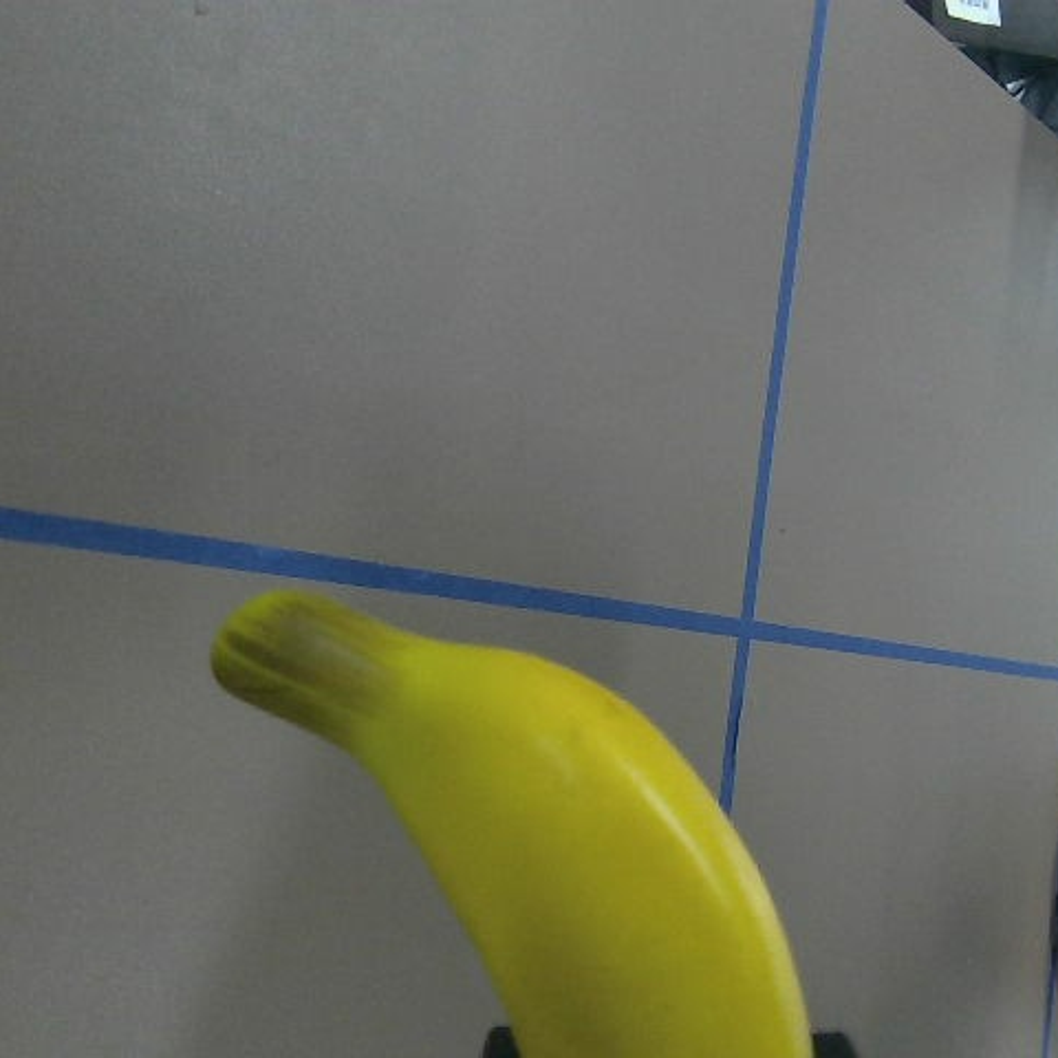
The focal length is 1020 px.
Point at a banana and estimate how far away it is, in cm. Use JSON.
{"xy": [609, 898], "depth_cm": 12.3}
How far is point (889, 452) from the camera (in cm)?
62.9
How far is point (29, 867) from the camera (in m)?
0.326
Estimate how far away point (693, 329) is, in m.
0.516
